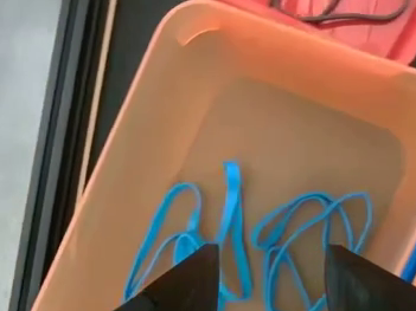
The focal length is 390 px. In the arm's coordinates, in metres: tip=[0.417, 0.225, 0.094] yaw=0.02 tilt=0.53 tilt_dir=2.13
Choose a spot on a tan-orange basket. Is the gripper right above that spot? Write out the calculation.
Tan-orange basket: at (356, 131)
Spot straight below the gripper: (312, 247)
Offset right in the image: about 0.024 m
Offset up in the image: about 0.060 m
Image right, in the arm's axes = (cos(yaw), sin(yaw)) = (cos(0.02), sin(0.02)) = (1.000, 0.020)
Image up, in the arm's axes = (-sin(yaw), cos(yaw)) = (-0.020, 1.000)
Move = offset right * image right + offset up * image up = 0.024 * (1.000, 0.020) + 0.060 * (-0.020, 1.000) = (0.023, 0.060) m
New position = tip + move = (0.417, 0.225) + (0.023, 0.060) = (0.440, 0.285) m
Distance to move = sqrt(0.023^2 + 0.060^2) = 0.064 m
Lined up (within 0.02 m)? 0.064 >= 0.02, so no
